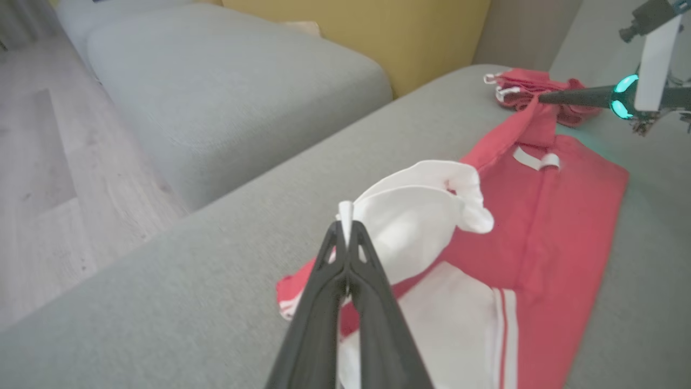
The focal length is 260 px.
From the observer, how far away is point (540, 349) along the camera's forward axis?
19.4 cm

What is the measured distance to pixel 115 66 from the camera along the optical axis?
70.6 centimetres

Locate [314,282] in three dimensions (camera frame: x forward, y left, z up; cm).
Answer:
(7.6, 0.9, -2.2)

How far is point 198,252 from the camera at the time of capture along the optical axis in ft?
0.880

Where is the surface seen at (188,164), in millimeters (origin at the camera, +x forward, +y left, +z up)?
(468, 281, 74)

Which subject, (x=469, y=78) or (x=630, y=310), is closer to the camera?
(x=630, y=310)

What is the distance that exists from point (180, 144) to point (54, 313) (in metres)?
0.317

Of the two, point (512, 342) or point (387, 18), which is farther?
point (387, 18)

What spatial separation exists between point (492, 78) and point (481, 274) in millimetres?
366

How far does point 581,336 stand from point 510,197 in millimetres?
145

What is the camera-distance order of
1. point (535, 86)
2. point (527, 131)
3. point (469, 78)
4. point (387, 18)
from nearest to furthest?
point (527, 131), point (535, 86), point (469, 78), point (387, 18)

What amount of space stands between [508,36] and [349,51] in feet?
1.549

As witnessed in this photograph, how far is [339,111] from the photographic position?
0.597 m

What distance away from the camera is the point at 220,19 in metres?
0.882

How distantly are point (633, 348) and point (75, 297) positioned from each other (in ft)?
1.669

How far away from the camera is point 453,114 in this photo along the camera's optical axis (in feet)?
1.379

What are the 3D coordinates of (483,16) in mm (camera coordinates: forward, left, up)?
(718, -390, 532)

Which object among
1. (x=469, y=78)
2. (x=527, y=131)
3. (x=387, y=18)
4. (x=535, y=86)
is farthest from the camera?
(x=387, y=18)

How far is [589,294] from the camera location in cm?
22.2

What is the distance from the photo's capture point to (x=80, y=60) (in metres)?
1.685

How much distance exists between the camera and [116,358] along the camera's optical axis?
7.92 inches

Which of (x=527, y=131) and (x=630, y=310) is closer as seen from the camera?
(x=630, y=310)

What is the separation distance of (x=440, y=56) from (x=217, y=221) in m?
0.680
